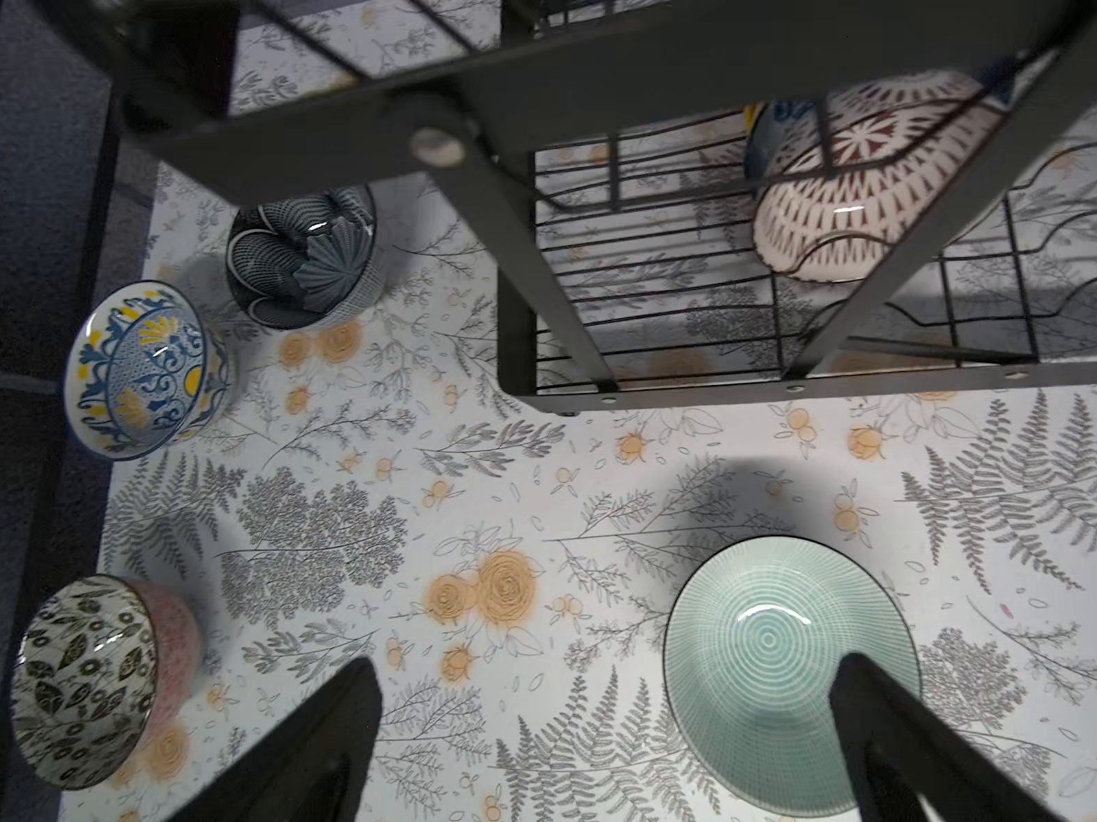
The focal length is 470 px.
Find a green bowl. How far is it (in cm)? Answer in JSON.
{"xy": [781, 603], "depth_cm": 26.3}
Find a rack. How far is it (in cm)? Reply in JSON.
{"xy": [647, 312], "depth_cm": 31.2}
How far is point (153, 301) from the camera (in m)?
0.343
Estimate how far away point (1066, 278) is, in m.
0.263
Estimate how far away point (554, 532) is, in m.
0.304
